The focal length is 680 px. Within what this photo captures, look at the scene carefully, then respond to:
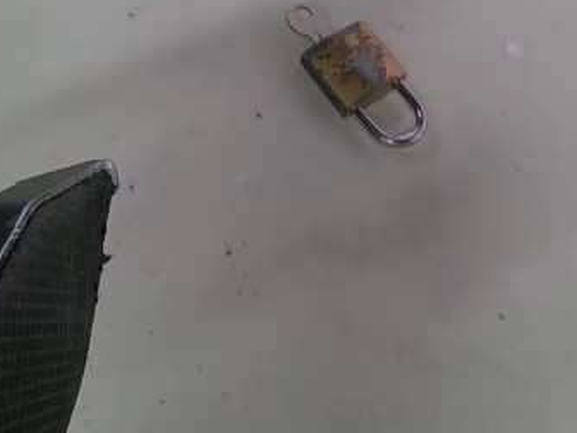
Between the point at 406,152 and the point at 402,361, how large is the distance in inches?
2.43

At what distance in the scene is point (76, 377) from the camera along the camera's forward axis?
8.7 cm

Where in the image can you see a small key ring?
[301, 18]

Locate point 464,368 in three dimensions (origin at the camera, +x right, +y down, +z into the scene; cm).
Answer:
(4.0, 3.5, 15.9)

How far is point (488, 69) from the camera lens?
0.677 feet

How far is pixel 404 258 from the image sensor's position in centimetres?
17.9

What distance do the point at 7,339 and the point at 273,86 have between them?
143mm

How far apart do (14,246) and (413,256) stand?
125 millimetres

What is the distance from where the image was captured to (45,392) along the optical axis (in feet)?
0.252

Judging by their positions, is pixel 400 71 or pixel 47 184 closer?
pixel 47 184

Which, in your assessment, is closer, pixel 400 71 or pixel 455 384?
pixel 455 384

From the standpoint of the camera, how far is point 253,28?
8.13 inches

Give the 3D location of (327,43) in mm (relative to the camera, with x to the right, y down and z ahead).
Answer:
(11, -51, 196)

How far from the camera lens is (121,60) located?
0.647ft

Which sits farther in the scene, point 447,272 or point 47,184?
point 447,272

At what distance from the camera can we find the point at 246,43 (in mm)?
204

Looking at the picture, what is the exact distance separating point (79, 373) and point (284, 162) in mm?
109

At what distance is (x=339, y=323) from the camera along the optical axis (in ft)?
0.551
